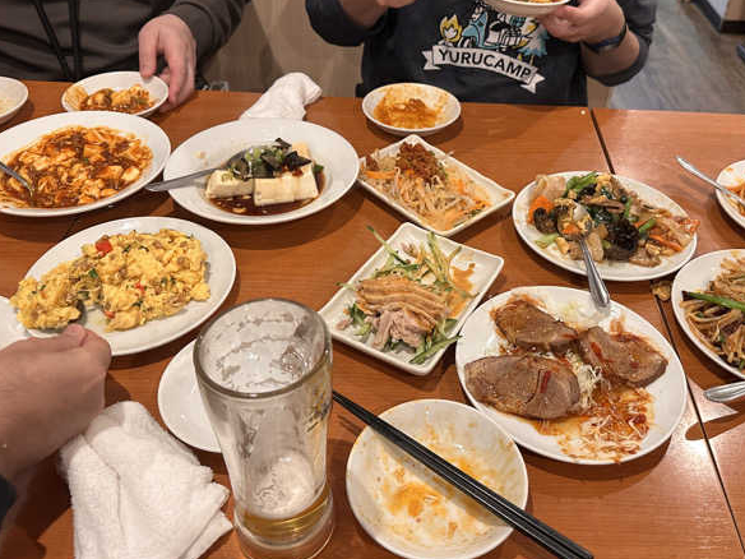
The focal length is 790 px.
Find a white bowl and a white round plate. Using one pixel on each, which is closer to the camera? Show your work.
White bowl: pixel (407, 489), depth ~ 58.5 cm
White round plate: pixel (582, 309), depth ~ 73.2 cm
Compare the depths: 58.5 < 73.2
Closer: white bowl
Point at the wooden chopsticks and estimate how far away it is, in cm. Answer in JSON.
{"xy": [479, 491], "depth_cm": 55.7}
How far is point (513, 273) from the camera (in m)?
0.791
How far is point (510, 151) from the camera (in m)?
0.979
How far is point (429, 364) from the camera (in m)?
0.661
